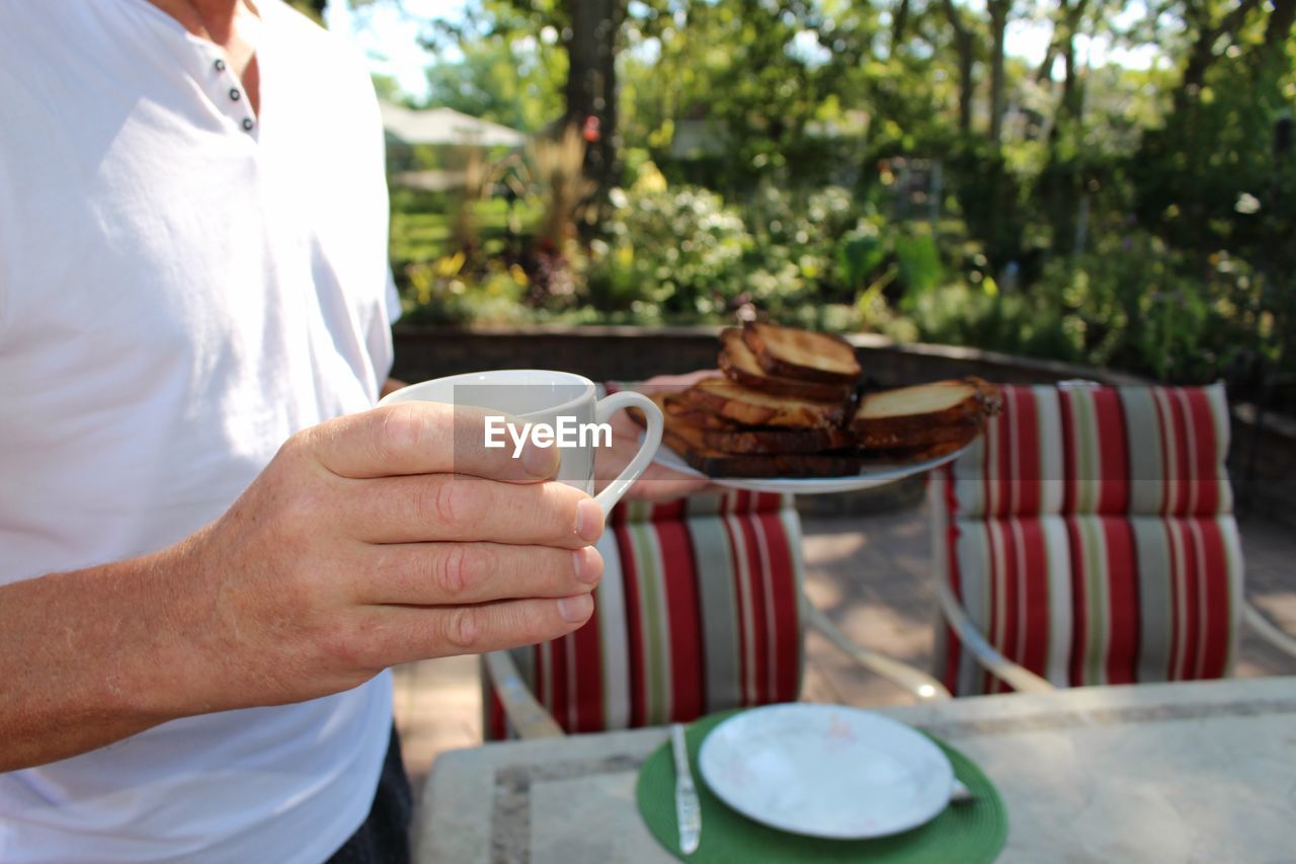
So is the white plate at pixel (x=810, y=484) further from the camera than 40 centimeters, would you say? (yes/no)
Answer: Yes.
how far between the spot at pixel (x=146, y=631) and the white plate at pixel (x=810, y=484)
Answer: Approximately 48.8 centimeters.
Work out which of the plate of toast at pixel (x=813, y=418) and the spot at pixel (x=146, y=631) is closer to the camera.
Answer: The spot at pixel (x=146, y=631) is closest.
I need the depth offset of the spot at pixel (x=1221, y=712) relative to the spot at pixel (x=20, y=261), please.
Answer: Roughly 50.0 centimeters farther from the camera.
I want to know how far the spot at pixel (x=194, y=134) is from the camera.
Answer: I'd say 91.0 centimeters.
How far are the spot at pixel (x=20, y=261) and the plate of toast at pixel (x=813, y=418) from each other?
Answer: Around 60.0 centimeters, point to point.
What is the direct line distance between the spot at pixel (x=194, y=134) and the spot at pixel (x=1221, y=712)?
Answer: I'd say 104.1 centimeters.
